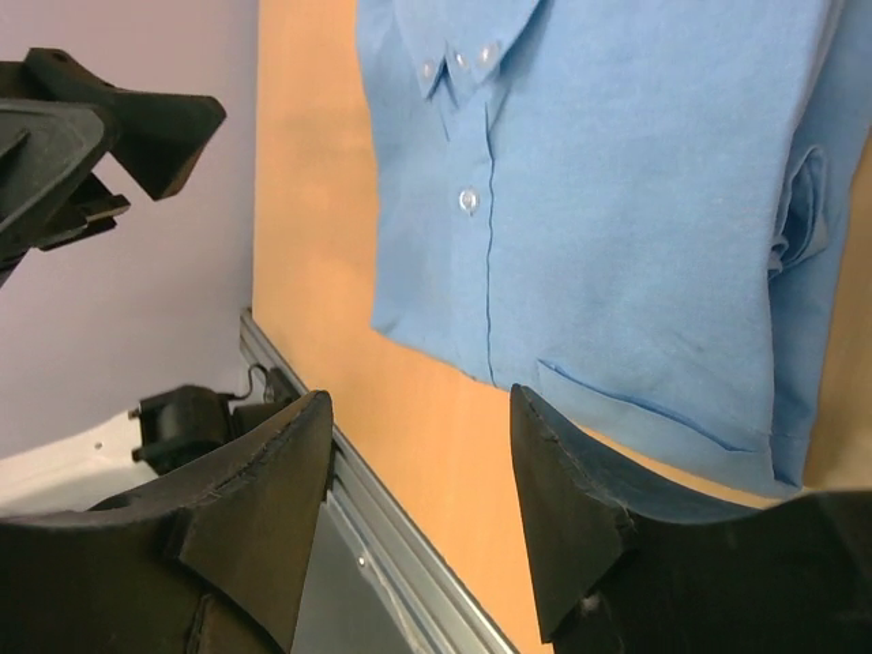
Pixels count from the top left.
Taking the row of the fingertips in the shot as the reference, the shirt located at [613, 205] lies above it.
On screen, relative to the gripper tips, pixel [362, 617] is lower.
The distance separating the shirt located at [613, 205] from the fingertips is 8.7 centimetres.
